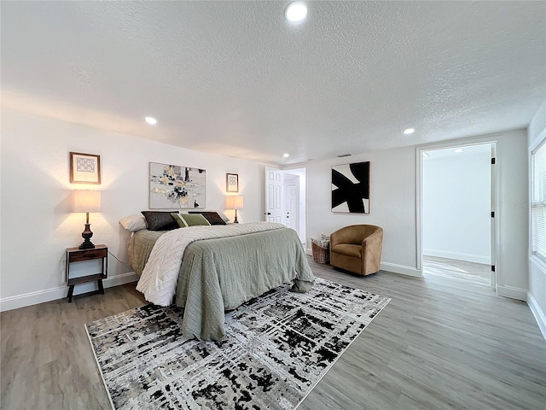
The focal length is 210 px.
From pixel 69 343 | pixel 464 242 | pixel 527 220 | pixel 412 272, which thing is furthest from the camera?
pixel 464 242

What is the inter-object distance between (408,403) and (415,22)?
231 cm

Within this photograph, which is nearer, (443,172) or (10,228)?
(10,228)

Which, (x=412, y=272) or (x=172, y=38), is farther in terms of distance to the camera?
(x=412, y=272)

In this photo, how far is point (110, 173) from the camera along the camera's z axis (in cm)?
318

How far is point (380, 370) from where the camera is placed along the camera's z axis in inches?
61.7

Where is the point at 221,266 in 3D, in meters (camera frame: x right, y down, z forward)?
(-0.50, 0.59, 2.02)

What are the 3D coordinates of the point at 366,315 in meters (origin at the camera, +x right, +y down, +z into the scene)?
(1.05, 1.24, 2.33)

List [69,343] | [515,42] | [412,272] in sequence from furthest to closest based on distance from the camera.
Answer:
[412,272], [69,343], [515,42]

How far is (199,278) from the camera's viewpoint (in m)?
1.89

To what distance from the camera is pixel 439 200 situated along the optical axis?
4984 millimetres

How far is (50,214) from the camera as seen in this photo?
2.71m

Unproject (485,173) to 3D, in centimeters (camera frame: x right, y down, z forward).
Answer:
(445, -65, 437)

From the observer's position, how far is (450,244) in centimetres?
482

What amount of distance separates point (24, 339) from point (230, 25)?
3.10m

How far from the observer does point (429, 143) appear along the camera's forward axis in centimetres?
357

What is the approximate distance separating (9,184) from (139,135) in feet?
5.14

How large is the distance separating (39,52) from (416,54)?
8.93 ft

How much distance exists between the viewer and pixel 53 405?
126 centimetres

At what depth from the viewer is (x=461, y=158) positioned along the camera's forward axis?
15.2 ft

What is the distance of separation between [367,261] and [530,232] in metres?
2.00

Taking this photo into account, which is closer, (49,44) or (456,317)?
(49,44)

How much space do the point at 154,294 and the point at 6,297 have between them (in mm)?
2031
